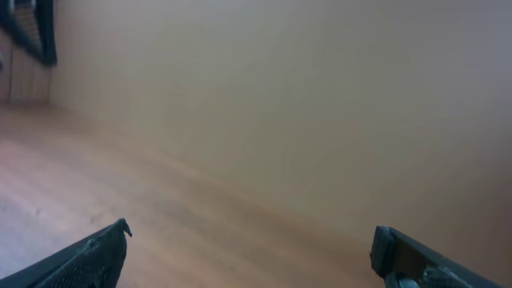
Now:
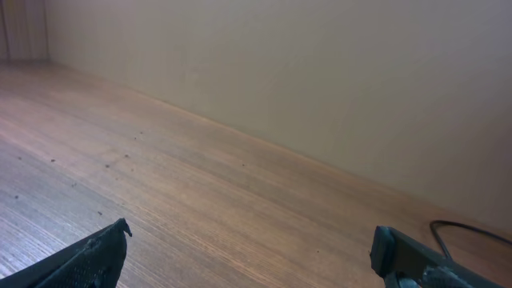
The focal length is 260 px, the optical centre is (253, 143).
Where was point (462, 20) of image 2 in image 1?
[427, 100]
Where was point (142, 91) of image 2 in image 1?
[135, 138]
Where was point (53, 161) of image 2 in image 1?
[38, 212]
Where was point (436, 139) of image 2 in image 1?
[411, 204]
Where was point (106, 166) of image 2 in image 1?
[92, 220]
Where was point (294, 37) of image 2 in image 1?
[281, 101]
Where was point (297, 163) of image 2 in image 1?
[280, 220]
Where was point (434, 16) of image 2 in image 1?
[404, 94]
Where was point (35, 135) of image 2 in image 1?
[24, 183]
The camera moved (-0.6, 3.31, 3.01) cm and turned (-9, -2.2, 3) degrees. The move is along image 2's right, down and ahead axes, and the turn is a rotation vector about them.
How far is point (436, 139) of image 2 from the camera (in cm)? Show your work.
Same point in image 1: (411, 204)
Lens distortion: small
With the camera's turn undone = (411, 204) rotated by (9, 2.2, -3) degrees = (423, 155)
Parallax in y = 155 - 139 = 16 px
Pixels from centre = 155 - 143 = 12 px
Depth = (focal length * move down - pixels from centre * move ahead) / parallax = (260 * 3.31 - 12 * 3.01) / 16 = (860.6 - 36.12) / 16 = 824.48 / 16 = 51.5 cm
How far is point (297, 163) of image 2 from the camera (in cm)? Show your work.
Same point in image 1: (280, 220)
Lens distortion: small
With the camera's turn undone = (280, 220) rotated by (9, 2.2, -3) degrees = (292, 176)
Parallax in y = 176 - 163 = 13 px
Pixels from centre = 176 - 143 = 33 px
Depth = (focal length * move down - pixels from centre * move ahead) / parallax = (260 * 3.31 - 33 * 3.01) / 13 = (860.6 - 99.33) / 13 = 761.27 / 13 = 58.6 cm
